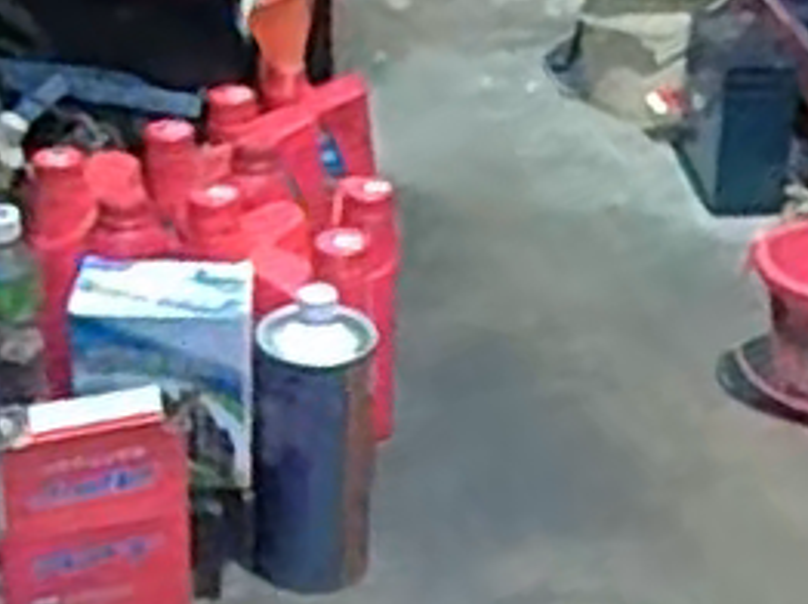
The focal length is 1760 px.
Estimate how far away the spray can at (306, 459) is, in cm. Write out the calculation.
Edges: (316, 283), (310, 596)
Physical span ≈ 22.7 cm
Apparent span = √((316 - 310)² + (596 - 283)²) = 313 px
Distance from the camera = focal length · physical span / apparent span = 1760 · 22.7 / 313 = 127.6 cm
